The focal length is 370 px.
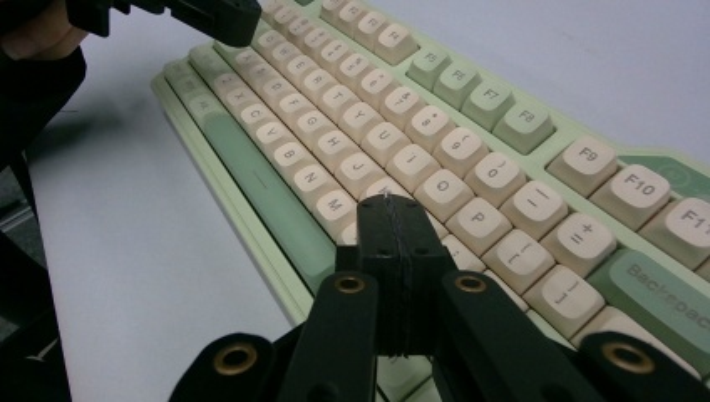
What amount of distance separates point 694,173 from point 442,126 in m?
0.092

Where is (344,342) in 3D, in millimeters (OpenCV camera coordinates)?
(-1, 21, 53)

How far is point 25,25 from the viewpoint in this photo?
0.616 feet

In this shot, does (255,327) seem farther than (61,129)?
No

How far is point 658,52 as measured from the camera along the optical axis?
208mm

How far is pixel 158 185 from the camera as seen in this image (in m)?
0.215

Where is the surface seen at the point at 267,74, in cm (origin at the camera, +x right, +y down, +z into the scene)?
(-5.0, -7.2, 20.8)

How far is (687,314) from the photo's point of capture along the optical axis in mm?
104

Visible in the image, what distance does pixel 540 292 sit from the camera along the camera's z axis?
0.118 metres

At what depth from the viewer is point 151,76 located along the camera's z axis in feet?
0.923

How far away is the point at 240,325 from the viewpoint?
16.0 centimetres

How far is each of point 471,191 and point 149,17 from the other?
0.347 m

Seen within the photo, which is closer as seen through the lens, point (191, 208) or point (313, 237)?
point (313, 237)

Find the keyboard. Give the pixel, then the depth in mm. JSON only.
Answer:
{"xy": [352, 118], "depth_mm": 176}

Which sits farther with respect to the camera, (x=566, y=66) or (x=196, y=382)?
(x=566, y=66)

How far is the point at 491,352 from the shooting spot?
1.93 inches

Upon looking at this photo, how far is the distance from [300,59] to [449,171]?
115mm

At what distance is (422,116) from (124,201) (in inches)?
6.96
